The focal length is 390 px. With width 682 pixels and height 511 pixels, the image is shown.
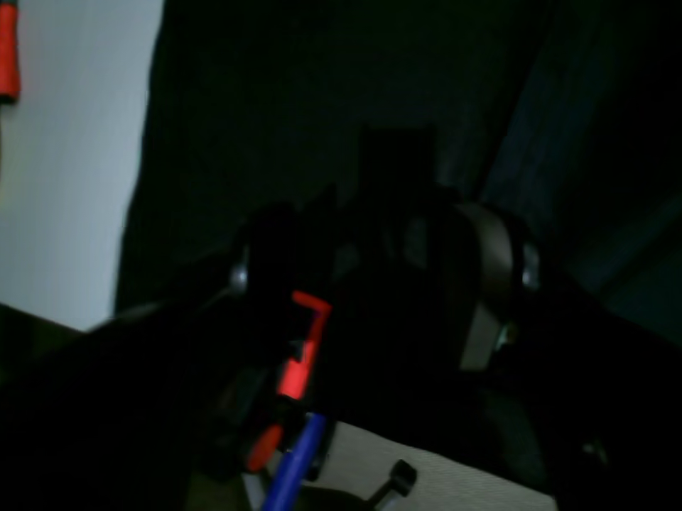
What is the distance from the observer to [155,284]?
274 mm

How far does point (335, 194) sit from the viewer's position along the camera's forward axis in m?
0.21

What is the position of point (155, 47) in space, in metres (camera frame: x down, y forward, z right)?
(-0.145, 0.283, -0.128)

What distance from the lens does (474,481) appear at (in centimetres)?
17.3

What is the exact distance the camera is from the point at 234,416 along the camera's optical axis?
0.18m

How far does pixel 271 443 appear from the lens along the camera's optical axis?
191mm

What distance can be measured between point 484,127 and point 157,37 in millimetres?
240

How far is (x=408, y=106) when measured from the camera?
0.19 metres

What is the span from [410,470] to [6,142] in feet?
1.44

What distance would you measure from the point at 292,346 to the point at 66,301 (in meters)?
0.22

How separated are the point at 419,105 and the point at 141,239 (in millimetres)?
210

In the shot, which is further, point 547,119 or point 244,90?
point 244,90

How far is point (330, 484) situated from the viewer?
0.678 ft

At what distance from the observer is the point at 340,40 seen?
0.21 m

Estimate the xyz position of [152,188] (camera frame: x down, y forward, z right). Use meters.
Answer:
(-0.046, 0.279, -0.128)

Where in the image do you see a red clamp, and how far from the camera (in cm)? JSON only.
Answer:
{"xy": [296, 377], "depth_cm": 20.7}

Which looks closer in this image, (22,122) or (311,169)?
(311,169)

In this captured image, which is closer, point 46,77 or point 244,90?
point 244,90
